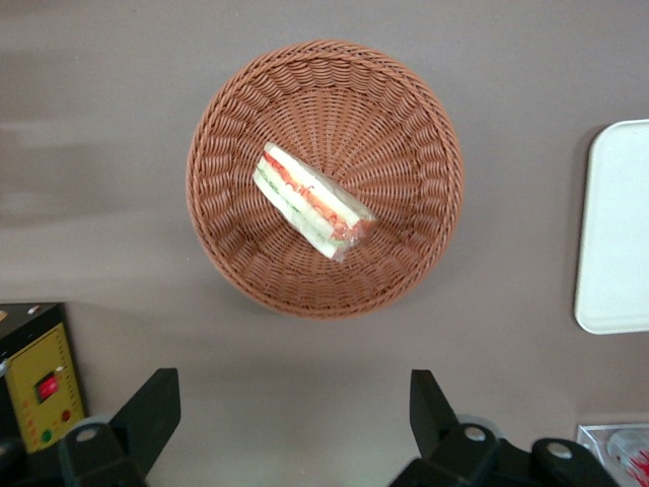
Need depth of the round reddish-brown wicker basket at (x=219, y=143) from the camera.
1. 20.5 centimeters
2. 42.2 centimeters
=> 2
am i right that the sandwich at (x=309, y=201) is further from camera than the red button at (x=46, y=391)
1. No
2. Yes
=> 1
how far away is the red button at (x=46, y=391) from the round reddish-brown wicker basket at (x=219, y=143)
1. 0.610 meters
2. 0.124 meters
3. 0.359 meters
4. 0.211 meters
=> 3
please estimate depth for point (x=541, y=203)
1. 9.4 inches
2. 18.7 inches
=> 2
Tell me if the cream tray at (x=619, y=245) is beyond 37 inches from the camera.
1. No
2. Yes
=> 1
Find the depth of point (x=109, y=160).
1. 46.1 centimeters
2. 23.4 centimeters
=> 1
